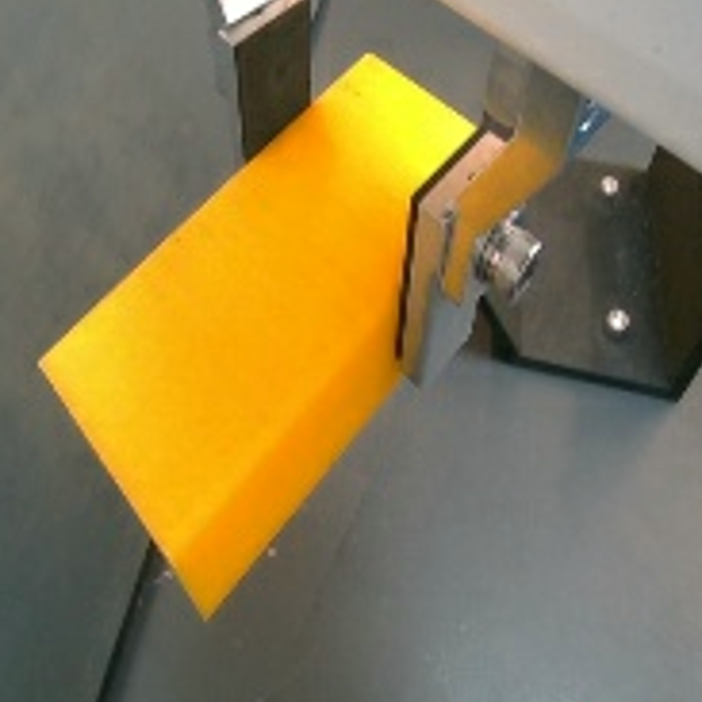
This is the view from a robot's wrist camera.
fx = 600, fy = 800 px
Q: Which of the spot at pixel (x=573, y=289) or the spot at pixel (x=404, y=469) is the shorter distance from the camera?
A: spot at pixel (x=404, y=469)
Q: For the log: distance between the spot at pixel (x=5, y=542) and the spot at pixel (x=611, y=596) (mm)? A rough figure will do.
A: 233
Q: What's the camera's distance to the spot at pixel (x=611, y=596) (mm)? A rough figure will do.
A: 247
Q: Need depth of the spot at pixel (x=5, y=542) from the camera. Answer in mm. A rough figure will do.
A: 200
Q: Estimate how far from the lens the spot at pixel (x=519, y=316) is. Answer in mm. A rough figure will do.
A: 303
Q: Please compute the straight-line distance between the spot at pixel (x=623, y=220) and the spot at pixel (x=519, y=316). Answer in mm. A rough figure will do.
A: 86
Q: Is the spot at pixel (x=151, y=186) less than 400 mm away from where the picture was taken? (yes/no)
A: Yes.
Q: The spot at pixel (x=623, y=220) — depth (mm)? A rough figure will do.
A: 339
